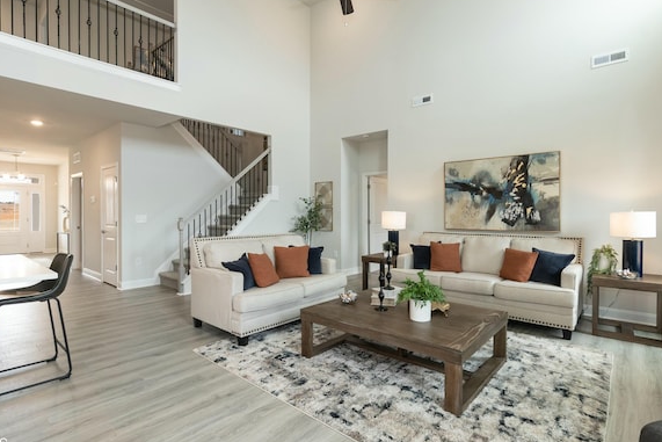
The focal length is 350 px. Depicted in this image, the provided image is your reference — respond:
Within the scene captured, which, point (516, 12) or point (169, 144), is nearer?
point (516, 12)

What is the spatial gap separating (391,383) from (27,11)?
9746mm

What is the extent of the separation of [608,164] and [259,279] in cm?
434

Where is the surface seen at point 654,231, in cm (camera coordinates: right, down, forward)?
(322, 10, 340)

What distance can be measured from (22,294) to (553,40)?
6.33 meters

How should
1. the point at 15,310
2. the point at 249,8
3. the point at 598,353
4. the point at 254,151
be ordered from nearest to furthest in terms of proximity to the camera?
the point at 598,353 < the point at 15,310 < the point at 249,8 < the point at 254,151

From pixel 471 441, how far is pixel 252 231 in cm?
518

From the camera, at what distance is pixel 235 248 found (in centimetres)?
413

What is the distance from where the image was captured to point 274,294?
3.53 metres

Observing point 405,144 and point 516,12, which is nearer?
point 516,12

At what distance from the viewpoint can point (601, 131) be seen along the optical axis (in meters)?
4.19

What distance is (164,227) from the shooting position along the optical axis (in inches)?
258

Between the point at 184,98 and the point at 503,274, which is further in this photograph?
the point at 184,98

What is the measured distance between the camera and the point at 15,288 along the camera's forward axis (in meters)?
2.87

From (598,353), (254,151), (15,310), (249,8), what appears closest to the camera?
(598,353)

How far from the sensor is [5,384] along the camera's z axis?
105 inches

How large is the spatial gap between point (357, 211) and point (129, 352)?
498 cm

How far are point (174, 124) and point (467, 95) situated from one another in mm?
4992

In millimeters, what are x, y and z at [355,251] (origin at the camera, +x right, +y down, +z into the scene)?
(524, 637, 7454)

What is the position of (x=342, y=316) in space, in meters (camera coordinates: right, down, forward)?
(0.10, 0.78, 2.87)

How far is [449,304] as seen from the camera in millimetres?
3078

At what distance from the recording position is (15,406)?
2368 millimetres

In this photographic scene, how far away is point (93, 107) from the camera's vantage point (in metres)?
4.89
